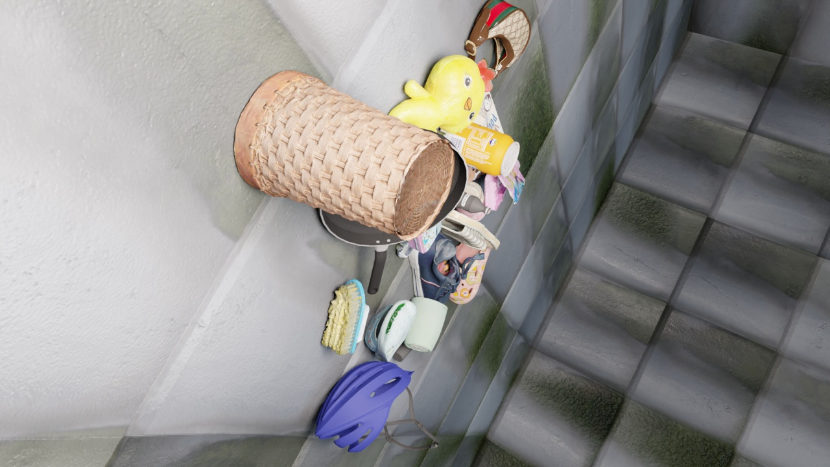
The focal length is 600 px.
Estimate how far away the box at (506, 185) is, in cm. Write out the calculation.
Edge pixels: (484, 194), (525, 179)
Actual size across the view ≈ 9.9 cm
Size in pixels = sqrt((525 - 484)^2 + (194 - 179)^2) = 44 px
Distance = focal length * actual size / size in pixels = 600 * 9.9 / 44 = 135.0 cm
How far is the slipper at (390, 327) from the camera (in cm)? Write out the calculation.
Edge pixels: (409, 300), (372, 352)
Actual size across the view ≈ 12.9 cm
Size in pixels = sqrt((409 - 372)^2 + (352 - 300)^2) = 64 px
Distance = focal length * actual size / size in pixels = 600 * 12.9 / 64 = 120.9 cm
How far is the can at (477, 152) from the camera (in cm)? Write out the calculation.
Edge pixels: (443, 135), (517, 161)
Actual size across the view ≈ 14.5 cm
Size in pixels = sqrt((517 - 443)^2 + (161 - 135)^2) = 78 px
Distance = focal length * actual size / size in pixels = 600 * 14.5 / 78 = 111.5 cm
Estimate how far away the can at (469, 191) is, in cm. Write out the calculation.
Edge pixels: (480, 185), (467, 216)
Actual size across the view ≈ 7.5 cm
Size in pixels = sqrt((480 - 467)^2 + (216 - 185)^2) = 34 px
Distance = focal length * actual size / size in pixels = 600 * 7.5 / 34 = 132.4 cm
